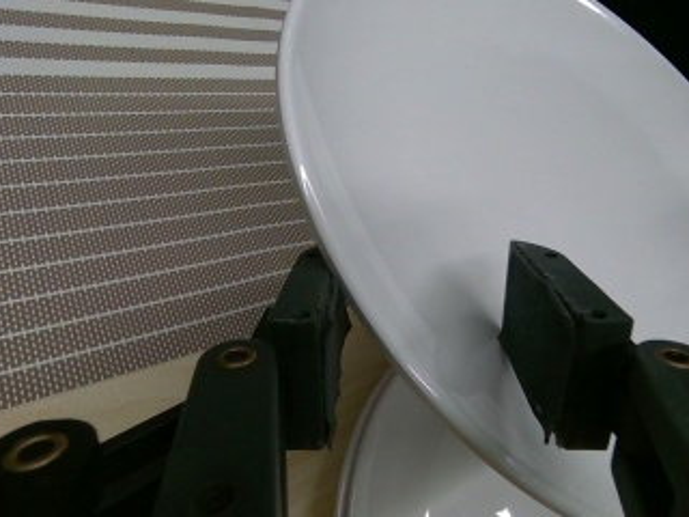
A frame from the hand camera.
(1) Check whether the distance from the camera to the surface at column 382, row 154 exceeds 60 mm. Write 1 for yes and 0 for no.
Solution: 1
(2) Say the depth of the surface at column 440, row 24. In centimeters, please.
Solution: 14.3 cm
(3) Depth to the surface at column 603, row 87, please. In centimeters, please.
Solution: 17.7 cm
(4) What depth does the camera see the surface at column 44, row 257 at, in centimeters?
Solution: 19.1 cm
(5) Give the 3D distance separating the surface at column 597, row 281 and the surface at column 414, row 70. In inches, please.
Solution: 3.2 in
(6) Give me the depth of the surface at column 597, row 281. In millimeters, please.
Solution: 134 mm
